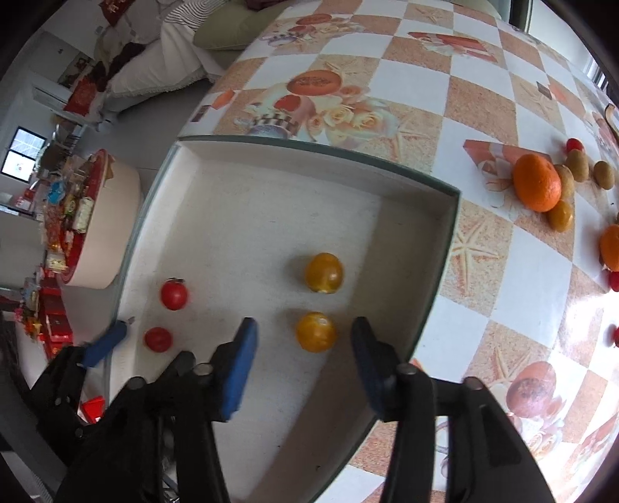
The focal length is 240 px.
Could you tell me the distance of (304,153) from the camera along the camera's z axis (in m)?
0.128

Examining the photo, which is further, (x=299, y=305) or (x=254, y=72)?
(x=254, y=72)

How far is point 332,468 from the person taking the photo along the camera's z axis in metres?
0.091

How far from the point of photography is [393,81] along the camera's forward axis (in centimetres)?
14.5

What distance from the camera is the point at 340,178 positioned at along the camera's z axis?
0.453 ft

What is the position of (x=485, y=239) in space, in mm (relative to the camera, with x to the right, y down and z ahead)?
(110, -15, 113)

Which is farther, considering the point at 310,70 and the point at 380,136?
the point at 310,70

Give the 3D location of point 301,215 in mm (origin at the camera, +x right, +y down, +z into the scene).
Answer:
(-1, -31, 149)

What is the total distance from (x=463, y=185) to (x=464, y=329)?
8.9 cm

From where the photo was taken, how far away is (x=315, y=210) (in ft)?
0.482

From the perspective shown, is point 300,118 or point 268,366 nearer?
point 268,366

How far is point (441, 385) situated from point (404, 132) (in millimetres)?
155

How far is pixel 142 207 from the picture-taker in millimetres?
160

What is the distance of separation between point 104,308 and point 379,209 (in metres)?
1.691

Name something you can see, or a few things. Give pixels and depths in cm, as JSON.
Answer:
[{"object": "yellow tomato", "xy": [315, 332], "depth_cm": 11.6}]

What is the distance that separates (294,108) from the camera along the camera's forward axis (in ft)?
0.554

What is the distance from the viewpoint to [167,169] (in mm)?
164

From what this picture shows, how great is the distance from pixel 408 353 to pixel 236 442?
0.474ft
